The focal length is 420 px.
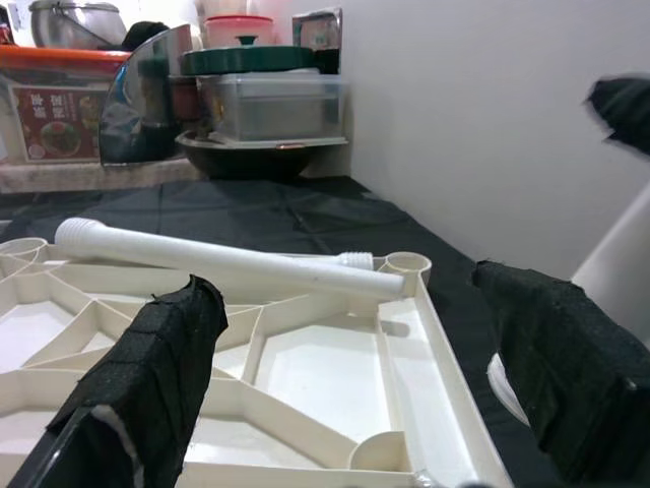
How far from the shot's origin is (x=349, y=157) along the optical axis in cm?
95.8

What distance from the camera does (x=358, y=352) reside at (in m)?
0.388

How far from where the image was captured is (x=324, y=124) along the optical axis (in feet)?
3.020

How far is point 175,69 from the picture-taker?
3.722ft

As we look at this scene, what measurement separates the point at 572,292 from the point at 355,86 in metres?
0.890

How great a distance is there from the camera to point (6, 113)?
0.994 meters

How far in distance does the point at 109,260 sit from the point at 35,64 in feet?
2.600

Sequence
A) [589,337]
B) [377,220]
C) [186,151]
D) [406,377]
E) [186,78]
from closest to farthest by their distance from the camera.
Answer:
[589,337], [406,377], [377,220], [186,151], [186,78]

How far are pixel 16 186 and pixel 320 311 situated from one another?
3.180 ft

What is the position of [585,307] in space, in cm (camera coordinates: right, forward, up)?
(4.5, 7.3, -1.2)

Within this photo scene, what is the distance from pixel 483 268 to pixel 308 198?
72.5 cm

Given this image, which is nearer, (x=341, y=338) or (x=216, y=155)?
(x=341, y=338)

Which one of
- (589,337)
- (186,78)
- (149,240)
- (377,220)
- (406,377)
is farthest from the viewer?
(186,78)

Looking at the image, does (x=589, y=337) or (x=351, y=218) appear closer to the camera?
(x=589, y=337)

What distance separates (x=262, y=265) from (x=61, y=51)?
91.4cm

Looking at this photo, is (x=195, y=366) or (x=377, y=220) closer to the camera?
(x=195, y=366)

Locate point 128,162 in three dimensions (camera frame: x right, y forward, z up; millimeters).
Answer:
(-532, 1092, 213)

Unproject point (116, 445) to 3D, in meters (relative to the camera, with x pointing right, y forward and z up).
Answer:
(-0.031, 0.061, -0.030)

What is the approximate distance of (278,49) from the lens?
86.3 centimetres

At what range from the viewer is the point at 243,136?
87.5 centimetres

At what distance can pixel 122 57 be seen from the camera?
101.8cm

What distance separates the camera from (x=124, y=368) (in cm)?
6.6

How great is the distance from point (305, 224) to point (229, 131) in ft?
1.115
